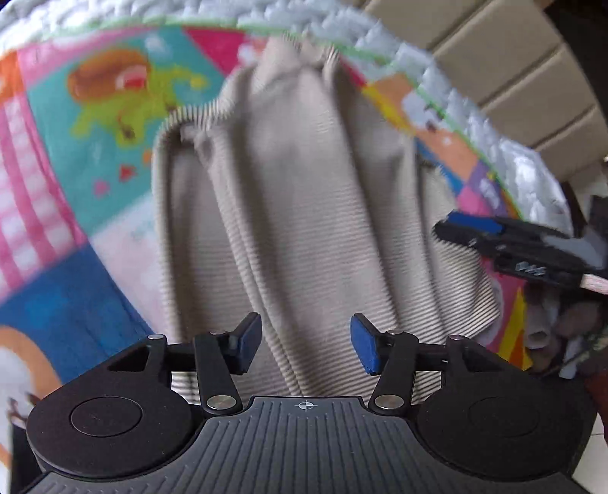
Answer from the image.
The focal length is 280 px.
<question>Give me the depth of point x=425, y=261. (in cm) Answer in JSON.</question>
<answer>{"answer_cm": 24.9}</answer>
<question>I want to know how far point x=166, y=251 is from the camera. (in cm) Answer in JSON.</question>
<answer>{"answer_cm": 16.7}</answer>
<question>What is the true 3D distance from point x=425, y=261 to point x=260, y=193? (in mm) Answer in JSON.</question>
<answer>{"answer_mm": 160}</answer>
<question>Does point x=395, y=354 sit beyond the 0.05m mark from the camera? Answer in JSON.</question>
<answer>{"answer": true}</answer>
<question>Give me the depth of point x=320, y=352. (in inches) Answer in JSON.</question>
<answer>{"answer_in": 7.4}</answer>
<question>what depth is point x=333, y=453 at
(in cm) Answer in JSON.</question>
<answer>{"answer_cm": 4.5}</answer>
